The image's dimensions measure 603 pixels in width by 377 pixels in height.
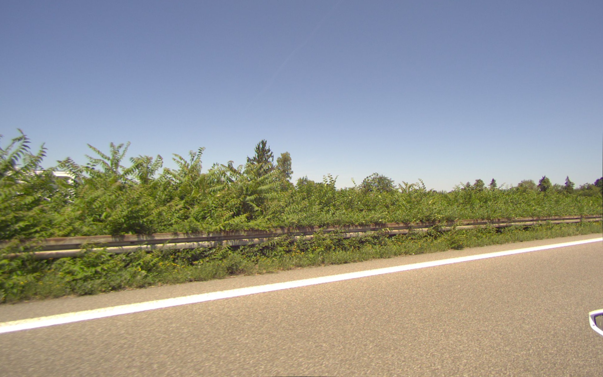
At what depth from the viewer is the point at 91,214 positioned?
207 inches

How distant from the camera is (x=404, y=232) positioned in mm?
8010

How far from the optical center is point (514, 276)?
552 cm

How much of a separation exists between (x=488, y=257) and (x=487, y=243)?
6.62ft

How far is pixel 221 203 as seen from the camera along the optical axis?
6250 millimetres

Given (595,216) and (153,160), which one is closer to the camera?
(153,160)

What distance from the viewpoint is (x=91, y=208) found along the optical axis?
538 centimetres

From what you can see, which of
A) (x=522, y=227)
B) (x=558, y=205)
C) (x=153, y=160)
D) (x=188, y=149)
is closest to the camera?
(x=153, y=160)

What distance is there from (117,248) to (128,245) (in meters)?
0.17

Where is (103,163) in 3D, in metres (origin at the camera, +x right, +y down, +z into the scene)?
(-4.43, -0.57, 6.83)

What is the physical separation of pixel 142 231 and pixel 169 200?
43.6 inches

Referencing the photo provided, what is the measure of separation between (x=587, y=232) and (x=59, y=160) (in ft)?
57.7

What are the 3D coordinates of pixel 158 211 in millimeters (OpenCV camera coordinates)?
(-2629, 360, 5605)

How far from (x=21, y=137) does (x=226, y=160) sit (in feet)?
11.1

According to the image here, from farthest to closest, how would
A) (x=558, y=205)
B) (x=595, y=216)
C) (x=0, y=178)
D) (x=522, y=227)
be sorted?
1. (x=595, y=216)
2. (x=558, y=205)
3. (x=522, y=227)
4. (x=0, y=178)

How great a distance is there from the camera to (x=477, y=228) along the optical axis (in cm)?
972

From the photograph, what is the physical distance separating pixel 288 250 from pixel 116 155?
13.1 feet

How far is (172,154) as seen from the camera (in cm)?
705

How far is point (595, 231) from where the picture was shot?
41.7 ft

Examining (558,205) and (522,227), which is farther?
(558,205)

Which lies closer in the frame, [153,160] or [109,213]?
[109,213]

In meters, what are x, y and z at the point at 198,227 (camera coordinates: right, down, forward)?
(-1.91, 0.64, 5.59)

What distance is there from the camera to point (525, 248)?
329 inches
